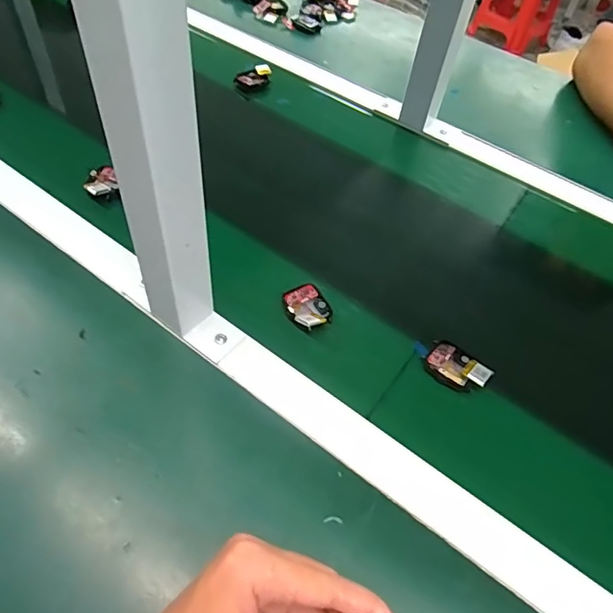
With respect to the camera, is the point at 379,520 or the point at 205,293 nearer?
the point at 379,520

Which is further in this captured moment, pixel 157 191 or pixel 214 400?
pixel 214 400

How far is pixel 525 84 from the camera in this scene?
764 millimetres

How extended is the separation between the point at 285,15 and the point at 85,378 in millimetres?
715

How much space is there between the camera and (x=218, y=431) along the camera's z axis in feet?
1.228

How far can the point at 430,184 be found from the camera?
23.87 inches

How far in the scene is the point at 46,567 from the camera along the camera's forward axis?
1.037 feet

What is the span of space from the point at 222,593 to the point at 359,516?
0.139 meters

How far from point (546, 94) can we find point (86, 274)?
73.5 centimetres

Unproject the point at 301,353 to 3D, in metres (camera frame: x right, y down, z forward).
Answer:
(-0.005, 0.042, 0.431)

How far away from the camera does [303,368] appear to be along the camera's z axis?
423mm

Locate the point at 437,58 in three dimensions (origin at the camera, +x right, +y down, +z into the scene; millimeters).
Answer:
(158, -298, 589)

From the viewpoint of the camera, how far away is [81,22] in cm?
24.7

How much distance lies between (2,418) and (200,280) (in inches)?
7.08

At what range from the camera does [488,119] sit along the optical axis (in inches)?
29.83

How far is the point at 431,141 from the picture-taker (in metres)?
0.657

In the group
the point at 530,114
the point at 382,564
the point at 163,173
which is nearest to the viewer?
the point at 163,173

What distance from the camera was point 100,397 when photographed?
38.6 cm

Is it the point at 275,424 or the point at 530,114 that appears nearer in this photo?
the point at 275,424

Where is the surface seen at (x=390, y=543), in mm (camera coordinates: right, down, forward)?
(59, 167, 344)

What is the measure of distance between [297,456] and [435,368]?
0.143 m

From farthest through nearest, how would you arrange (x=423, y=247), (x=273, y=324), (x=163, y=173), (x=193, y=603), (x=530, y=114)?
(x=530, y=114) > (x=423, y=247) > (x=273, y=324) > (x=163, y=173) > (x=193, y=603)

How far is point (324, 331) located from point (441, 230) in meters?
0.211
